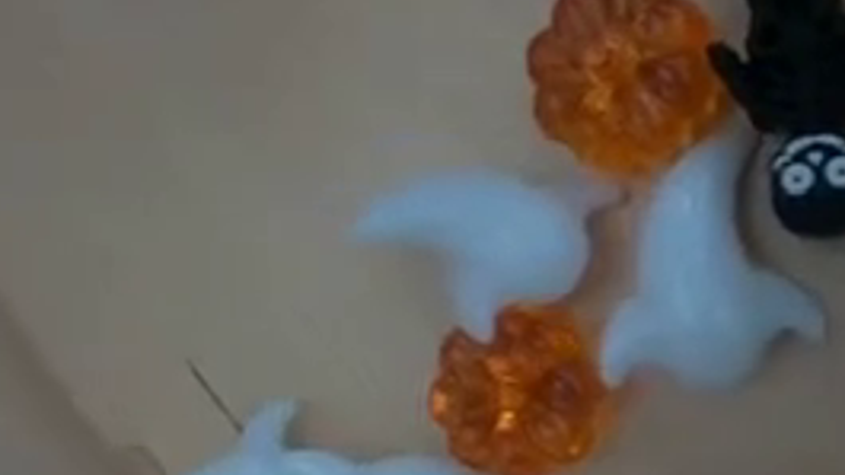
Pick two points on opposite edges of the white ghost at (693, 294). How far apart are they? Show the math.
True span ≈ 2.4 cm
Edge pixels: (654, 194), (729, 384)
Apparent span = √((729 - 654)² + (384 - 194)²) = 204 px
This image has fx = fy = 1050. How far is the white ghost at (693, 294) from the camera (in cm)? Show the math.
Distance = focal length × true span / apparent span = 1050 × 2.4 / 204 = 12.4 cm
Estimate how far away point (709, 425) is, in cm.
13.1
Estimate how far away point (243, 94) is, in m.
0.156
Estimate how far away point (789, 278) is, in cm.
12.6
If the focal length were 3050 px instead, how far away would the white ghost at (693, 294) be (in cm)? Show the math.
Distance = focal length × true span / apparent span = 3050 × 2.4 / 204 = 35.9 cm
